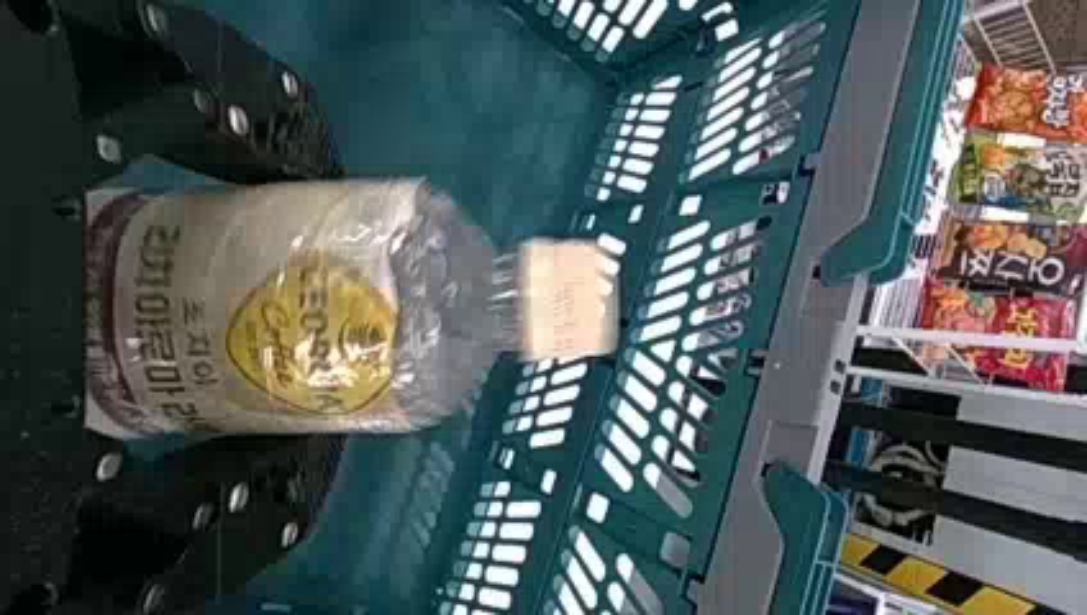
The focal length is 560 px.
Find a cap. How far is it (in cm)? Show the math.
Position in the image: (570, 298)
Endpoints: (567, 239), (567, 360)
Size in the image = 360 - 239 = 121 px
True size: about 3.3 cm
Distance from the camera = focal length * true size / size in the image = 560 * 3.3 / 121 = 15.3 cm
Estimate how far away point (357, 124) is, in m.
0.34
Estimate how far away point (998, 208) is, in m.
1.08
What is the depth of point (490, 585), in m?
0.33
